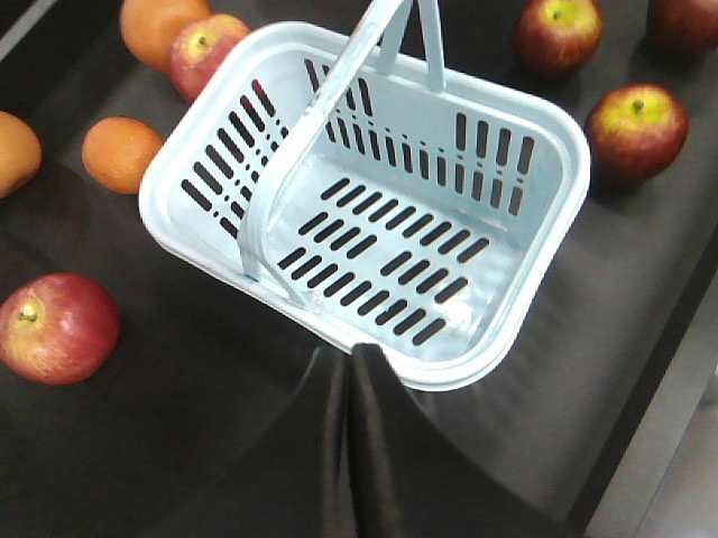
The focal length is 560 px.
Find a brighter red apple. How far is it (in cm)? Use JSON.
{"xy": [681, 27], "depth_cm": 46.6}
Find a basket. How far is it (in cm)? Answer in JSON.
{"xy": [389, 196], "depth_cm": 51.6}
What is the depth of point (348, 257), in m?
0.502
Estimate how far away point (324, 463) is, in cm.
7.4
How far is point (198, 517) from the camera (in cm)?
6.1
